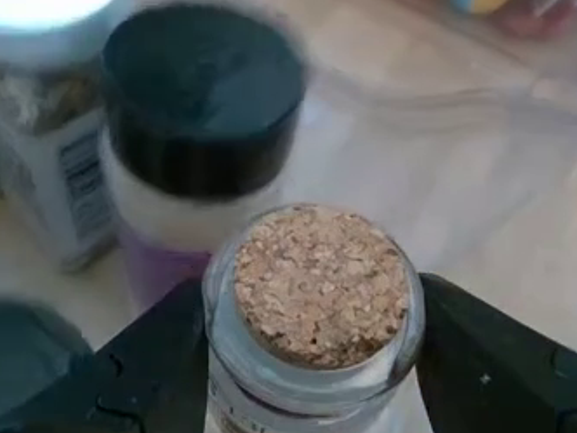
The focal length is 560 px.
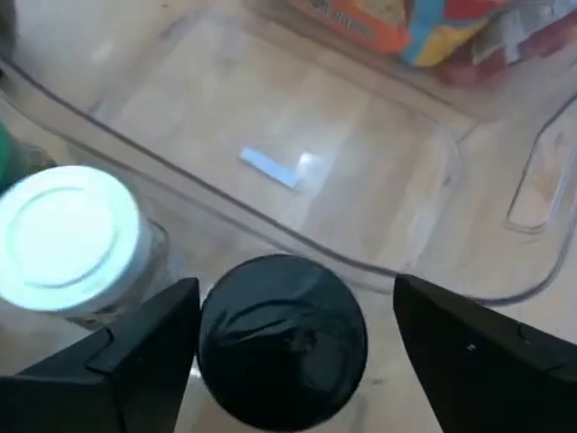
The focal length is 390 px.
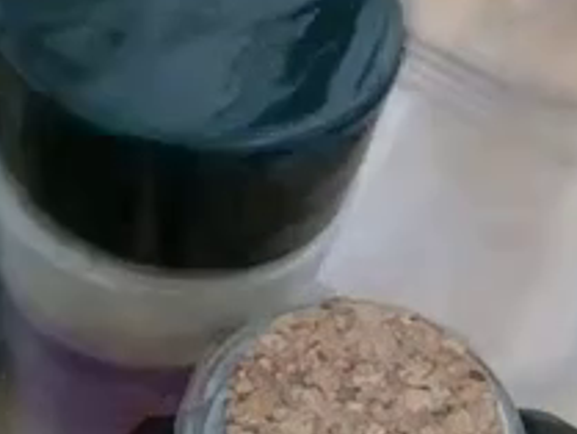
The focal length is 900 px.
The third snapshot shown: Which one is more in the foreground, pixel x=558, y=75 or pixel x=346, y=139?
pixel x=346, y=139
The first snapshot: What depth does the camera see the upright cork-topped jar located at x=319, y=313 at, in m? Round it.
0.08
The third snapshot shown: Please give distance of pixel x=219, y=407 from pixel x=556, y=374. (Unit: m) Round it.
0.13
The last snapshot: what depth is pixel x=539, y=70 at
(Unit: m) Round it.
0.26
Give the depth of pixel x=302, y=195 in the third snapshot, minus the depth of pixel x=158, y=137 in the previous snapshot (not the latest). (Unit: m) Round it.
-0.15
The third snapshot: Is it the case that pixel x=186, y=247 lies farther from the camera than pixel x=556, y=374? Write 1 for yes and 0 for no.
0
